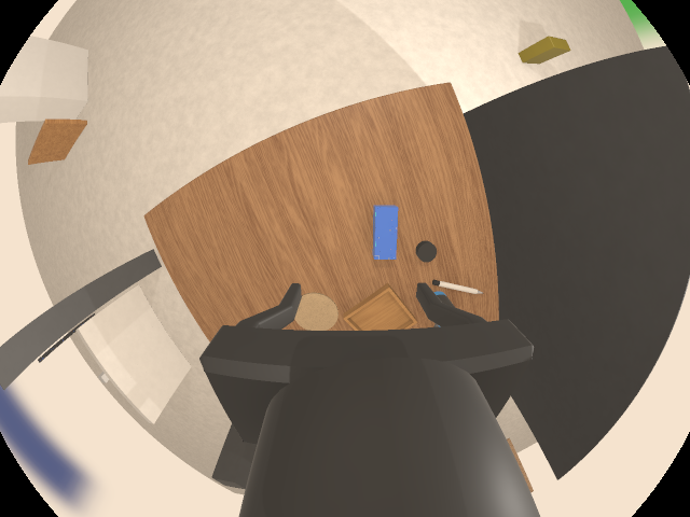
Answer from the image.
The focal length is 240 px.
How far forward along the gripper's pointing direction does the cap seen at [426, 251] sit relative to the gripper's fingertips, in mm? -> 270 millimeters
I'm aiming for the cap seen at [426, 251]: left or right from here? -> right
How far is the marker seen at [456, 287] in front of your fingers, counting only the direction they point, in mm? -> 276 millimeters
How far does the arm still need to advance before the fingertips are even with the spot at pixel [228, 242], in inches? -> 11.5 inches
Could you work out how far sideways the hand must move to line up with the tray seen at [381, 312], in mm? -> right: 67 millimeters
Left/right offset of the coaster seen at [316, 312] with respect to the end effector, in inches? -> left: 2.7 inches
